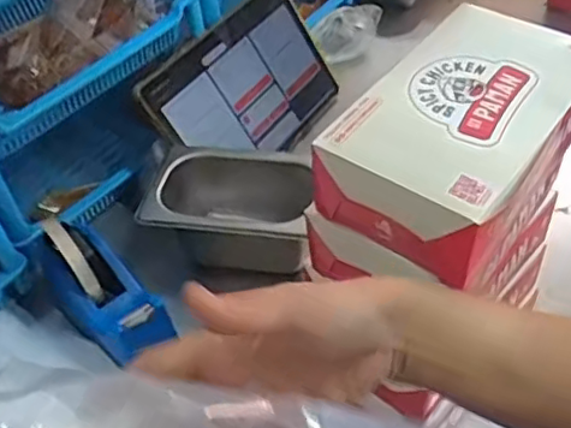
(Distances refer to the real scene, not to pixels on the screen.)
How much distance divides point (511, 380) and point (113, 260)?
0.420 metres

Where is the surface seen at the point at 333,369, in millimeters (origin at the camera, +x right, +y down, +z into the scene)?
(24, 76, 341)

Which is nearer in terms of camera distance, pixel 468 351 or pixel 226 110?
pixel 468 351

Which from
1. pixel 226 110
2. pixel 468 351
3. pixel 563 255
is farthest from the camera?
pixel 226 110

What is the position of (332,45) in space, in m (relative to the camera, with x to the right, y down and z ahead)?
(0.066, -0.232, 0.964)

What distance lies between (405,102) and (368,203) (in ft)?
0.215

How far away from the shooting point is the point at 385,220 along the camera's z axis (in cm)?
40.3

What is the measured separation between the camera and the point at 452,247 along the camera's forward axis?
1.238 feet

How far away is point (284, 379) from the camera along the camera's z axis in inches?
13.76

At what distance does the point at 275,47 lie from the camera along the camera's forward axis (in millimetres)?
835

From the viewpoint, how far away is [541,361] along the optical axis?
1.167ft

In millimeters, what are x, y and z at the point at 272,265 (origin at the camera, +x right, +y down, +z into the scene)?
(-12, 52, 715)

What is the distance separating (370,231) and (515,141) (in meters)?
0.099

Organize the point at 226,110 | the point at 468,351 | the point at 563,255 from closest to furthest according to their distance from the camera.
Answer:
the point at 468,351 < the point at 563,255 < the point at 226,110

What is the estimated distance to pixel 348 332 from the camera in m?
0.326

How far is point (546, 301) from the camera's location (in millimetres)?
682

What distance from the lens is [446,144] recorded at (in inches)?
15.29

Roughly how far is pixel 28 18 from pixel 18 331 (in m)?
0.365

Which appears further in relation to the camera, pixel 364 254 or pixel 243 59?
pixel 243 59

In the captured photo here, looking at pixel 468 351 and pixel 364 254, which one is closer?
pixel 468 351

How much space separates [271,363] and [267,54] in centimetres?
55.3

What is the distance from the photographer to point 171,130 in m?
0.747

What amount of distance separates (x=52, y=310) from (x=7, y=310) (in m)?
0.042
